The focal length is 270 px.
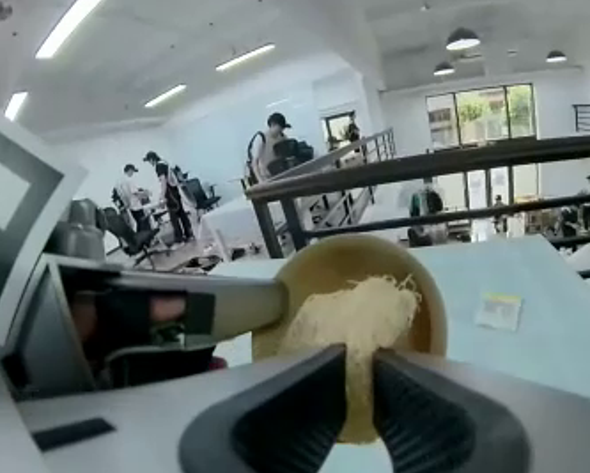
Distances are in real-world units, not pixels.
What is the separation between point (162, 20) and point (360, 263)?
15.127 ft

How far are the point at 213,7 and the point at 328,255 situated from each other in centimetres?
456.0

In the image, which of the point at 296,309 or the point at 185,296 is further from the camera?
the point at 296,309

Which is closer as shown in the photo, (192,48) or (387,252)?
(387,252)

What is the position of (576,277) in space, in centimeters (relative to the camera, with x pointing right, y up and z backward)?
(60.7, -10.5, -38.5)

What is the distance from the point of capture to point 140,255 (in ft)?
13.399

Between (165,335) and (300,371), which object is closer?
(300,371)

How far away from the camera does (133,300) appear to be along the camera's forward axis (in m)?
0.109

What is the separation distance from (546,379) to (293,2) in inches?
88.40

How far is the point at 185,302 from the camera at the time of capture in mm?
123

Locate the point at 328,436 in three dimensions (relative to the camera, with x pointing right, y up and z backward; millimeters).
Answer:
(9, -77, -90)

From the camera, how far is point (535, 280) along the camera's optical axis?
439mm

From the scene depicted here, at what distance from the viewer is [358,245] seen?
159 millimetres

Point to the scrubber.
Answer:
[341,317]

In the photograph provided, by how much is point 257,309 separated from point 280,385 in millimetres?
78

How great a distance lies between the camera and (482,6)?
10.249 feet

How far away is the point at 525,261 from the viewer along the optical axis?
0.510m

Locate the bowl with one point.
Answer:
[424, 287]

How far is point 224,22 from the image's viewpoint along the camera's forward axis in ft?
11.726
